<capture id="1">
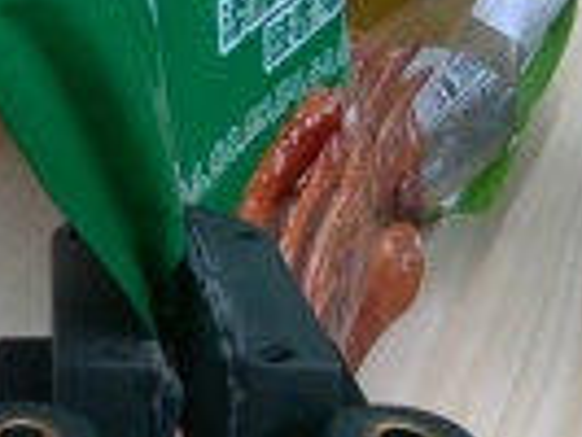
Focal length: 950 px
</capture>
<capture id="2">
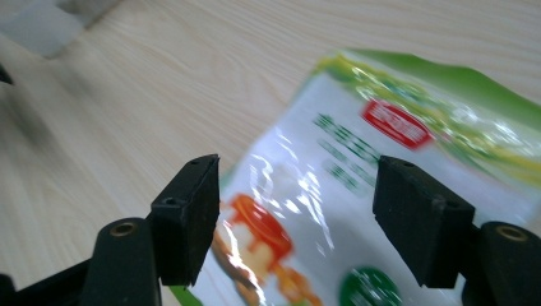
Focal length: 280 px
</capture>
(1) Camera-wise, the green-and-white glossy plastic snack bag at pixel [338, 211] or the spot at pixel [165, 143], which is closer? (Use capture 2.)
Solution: green-and-white glossy plastic snack bag at pixel [338, 211]
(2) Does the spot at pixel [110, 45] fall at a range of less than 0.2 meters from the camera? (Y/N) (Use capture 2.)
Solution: N
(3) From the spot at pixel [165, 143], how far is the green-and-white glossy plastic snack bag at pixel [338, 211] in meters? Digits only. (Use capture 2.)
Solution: 0.155
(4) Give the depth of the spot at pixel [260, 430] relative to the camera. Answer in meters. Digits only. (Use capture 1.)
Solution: 0.081
